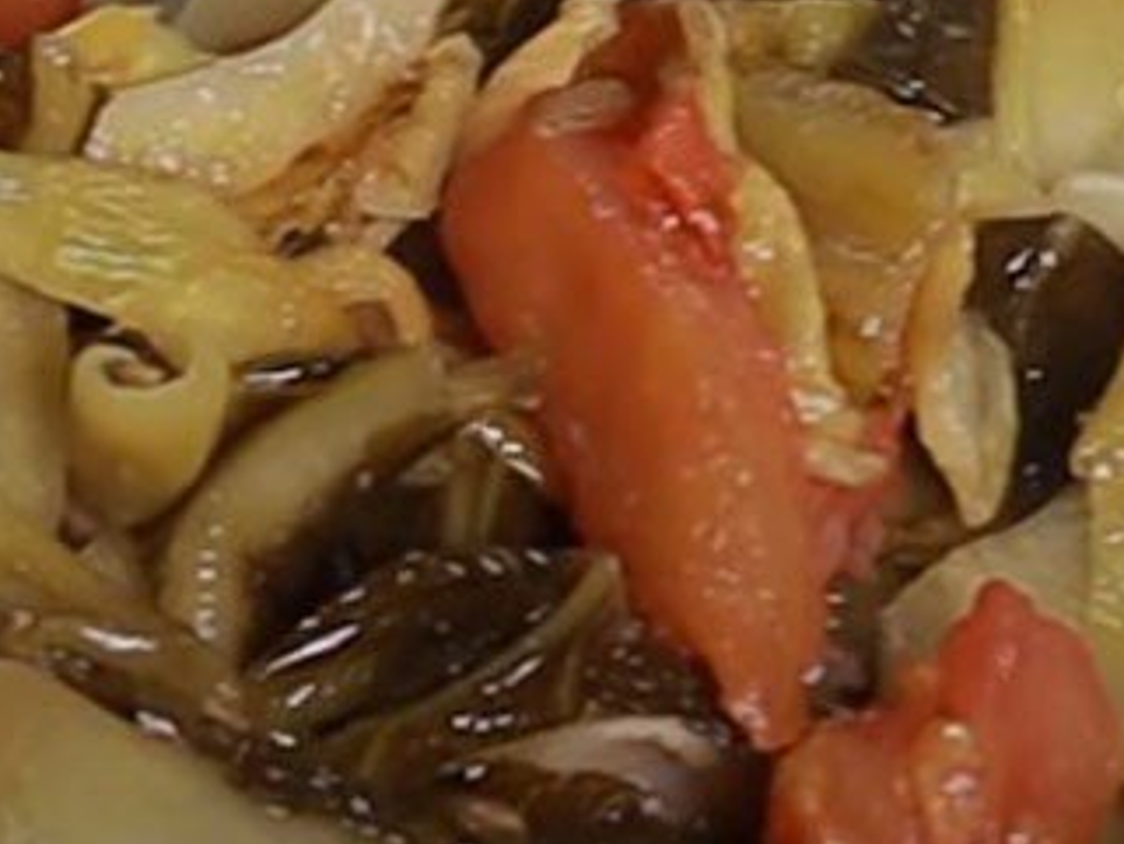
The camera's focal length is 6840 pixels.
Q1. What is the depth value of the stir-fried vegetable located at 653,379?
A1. 52.9 centimetres

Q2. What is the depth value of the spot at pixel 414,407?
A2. 53.6 centimetres

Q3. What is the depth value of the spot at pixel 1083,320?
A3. 55.5 centimetres

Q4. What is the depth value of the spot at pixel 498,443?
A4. 53.6 centimetres

